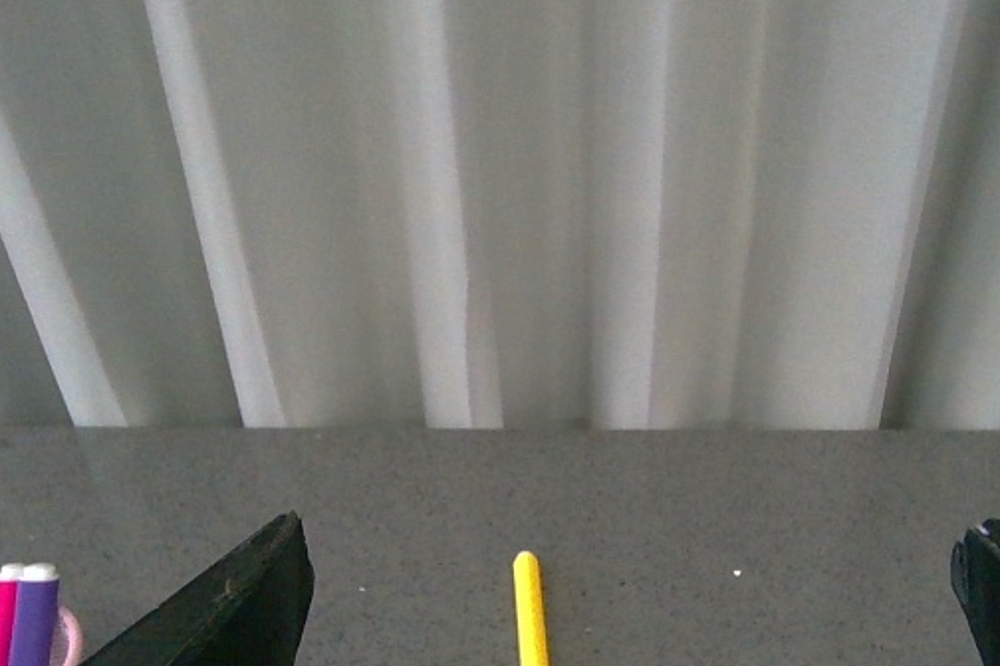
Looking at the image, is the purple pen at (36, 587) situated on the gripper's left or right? left
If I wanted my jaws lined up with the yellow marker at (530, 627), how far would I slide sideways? left: 2.3 centimeters
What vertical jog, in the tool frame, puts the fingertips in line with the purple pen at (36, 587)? down: 18.7 centimeters
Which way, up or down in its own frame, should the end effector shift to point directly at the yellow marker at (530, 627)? down
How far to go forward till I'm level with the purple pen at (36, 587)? approx. 17.1 centimeters
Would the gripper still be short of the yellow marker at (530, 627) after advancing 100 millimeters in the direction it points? yep
